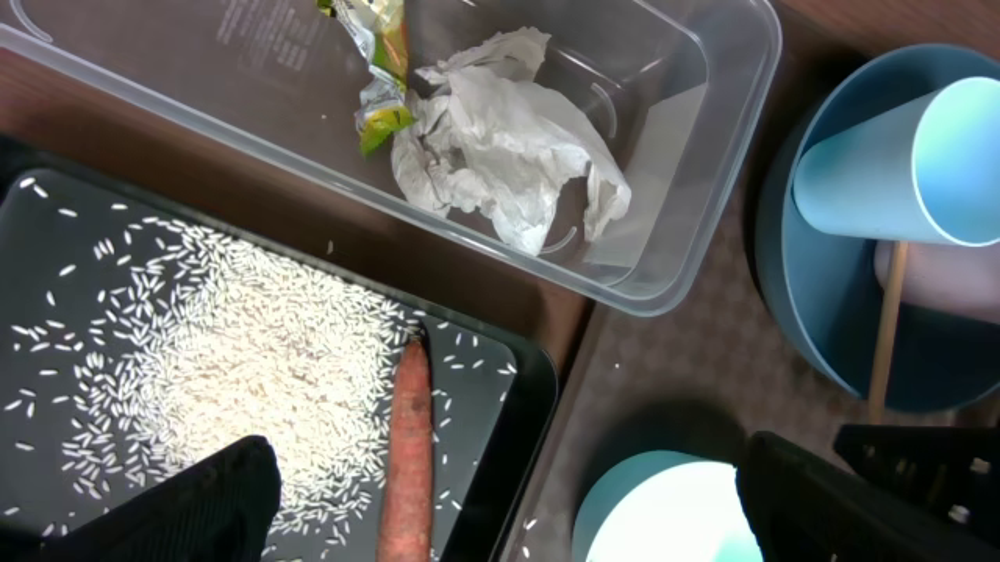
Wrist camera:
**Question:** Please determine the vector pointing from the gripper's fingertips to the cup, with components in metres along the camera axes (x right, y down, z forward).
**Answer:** (0.180, -0.080, 0.134)

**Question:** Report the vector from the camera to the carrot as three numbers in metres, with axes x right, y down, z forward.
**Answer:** (-0.048, 0.121, 0.244)

